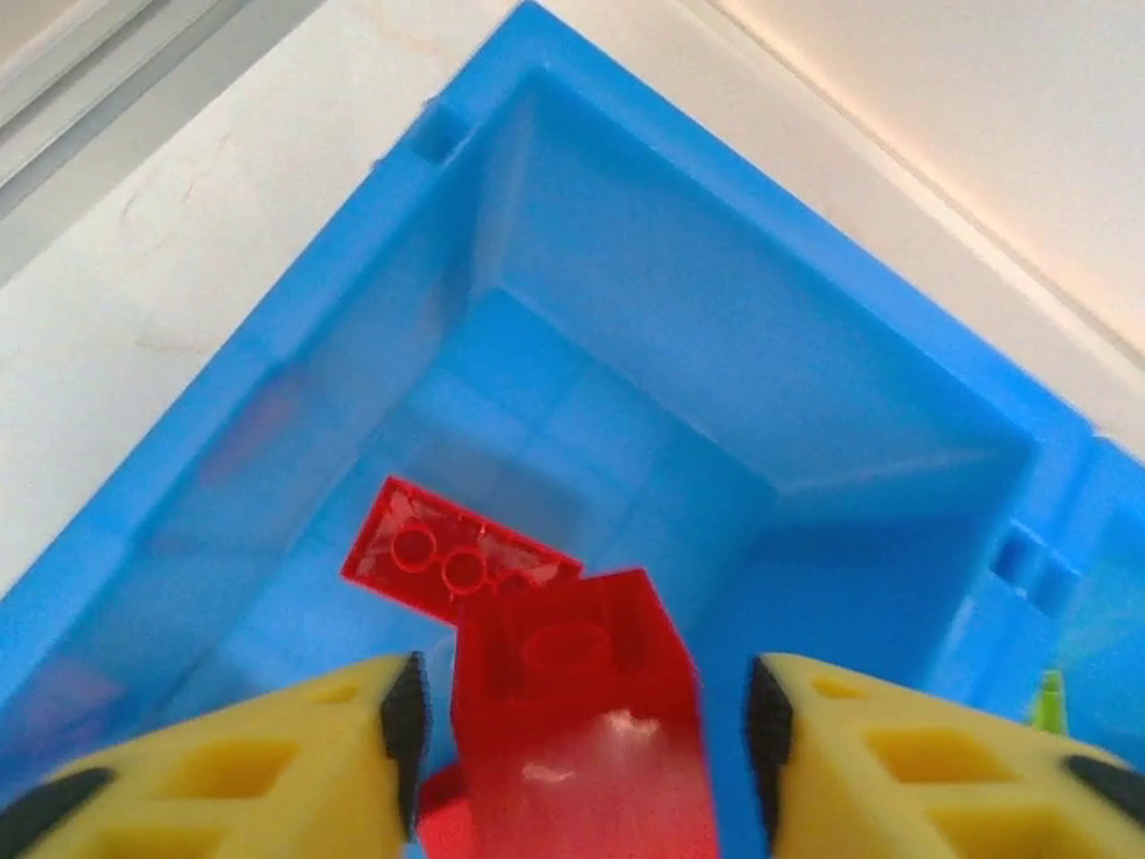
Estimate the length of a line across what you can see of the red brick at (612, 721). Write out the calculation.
True size ≈ 3.1 cm
Endpoints: (458, 741), (698, 710)
Apparent size = √((698 − 458)² + (741 − 710)²) = 242 px
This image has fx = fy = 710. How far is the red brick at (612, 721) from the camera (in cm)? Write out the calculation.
Depth = focal length × true size / apparent size = 710 × 3.1 / 242 = 9.1 cm
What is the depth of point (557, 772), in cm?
9.1
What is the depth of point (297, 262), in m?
0.124
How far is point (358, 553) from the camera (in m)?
0.203
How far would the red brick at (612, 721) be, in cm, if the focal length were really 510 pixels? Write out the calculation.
Depth = focal length × true size / apparent size = 510 × 3.1 / 242 = 6.5 cm
